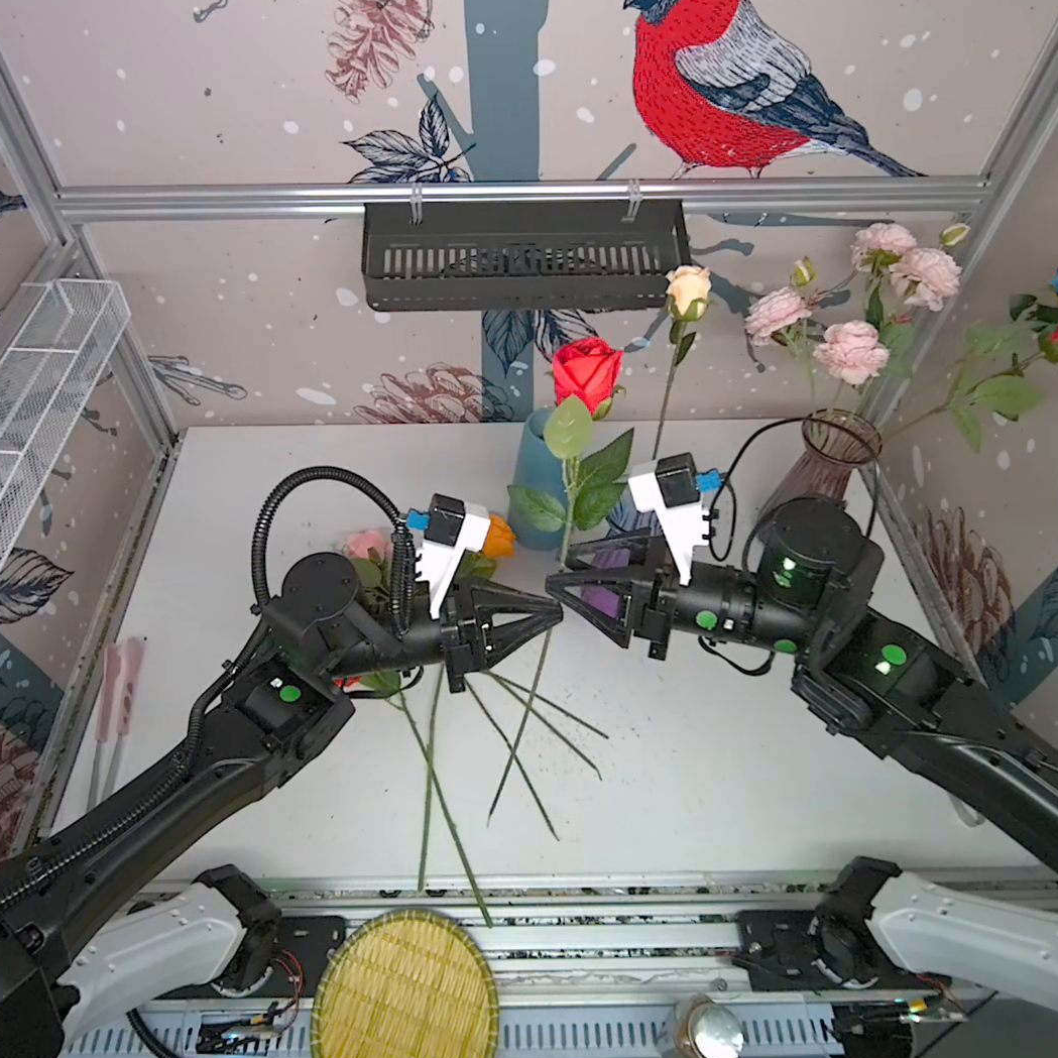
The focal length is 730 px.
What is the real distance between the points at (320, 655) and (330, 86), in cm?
70.5
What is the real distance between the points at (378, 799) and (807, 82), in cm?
99.8
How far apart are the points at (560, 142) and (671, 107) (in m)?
0.142
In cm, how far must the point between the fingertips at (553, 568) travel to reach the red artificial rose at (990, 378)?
57.7
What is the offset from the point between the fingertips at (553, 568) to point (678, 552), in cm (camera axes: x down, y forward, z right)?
-1.9, -6.2, 8.7
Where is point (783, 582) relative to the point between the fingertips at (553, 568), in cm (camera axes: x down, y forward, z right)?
-0.1, -10.7, 14.7
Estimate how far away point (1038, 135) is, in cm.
88.8
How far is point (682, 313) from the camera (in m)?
0.798
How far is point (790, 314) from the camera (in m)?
0.905
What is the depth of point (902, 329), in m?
0.887
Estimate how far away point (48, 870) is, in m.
0.430
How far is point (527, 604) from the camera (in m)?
0.604
